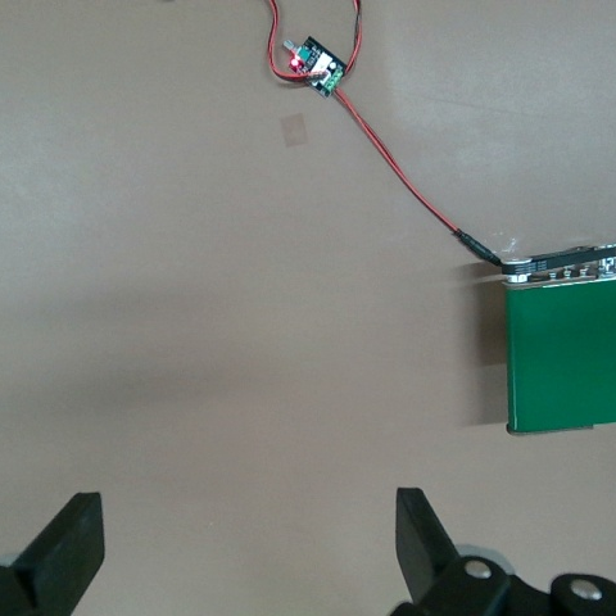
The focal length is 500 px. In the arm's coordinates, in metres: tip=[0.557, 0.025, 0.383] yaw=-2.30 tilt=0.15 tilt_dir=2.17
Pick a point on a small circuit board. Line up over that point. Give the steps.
Small circuit board: pixel (312, 66)
Going straight down, the gripper lands at: (287, 286)
Gap right in the picture: about 0.030 m
Gap up in the picture: about 0.220 m
Picture right, in the arm's axes = (cos(yaw), sin(yaw)) = (cos(-2.30), sin(-2.30)) = (-0.666, -0.746)
Picture up, in the arm's axes = (-sin(yaw), cos(yaw)) = (0.746, -0.666)
Move = gap right * picture right + gap up * picture up = 0.030 * (-0.666, -0.746) + 0.220 * (0.746, -0.666) = (0.144, -0.169) m
New position = tip + move = (0.557, 0.025) + (0.144, -0.169) = (0.701, -0.144) m
Distance to move = sqrt(0.144^2 + (-0.169)^2) = 0.222 m
Lined up to begin with (within 0.02 m)? 0.222 >= 0.02, so no
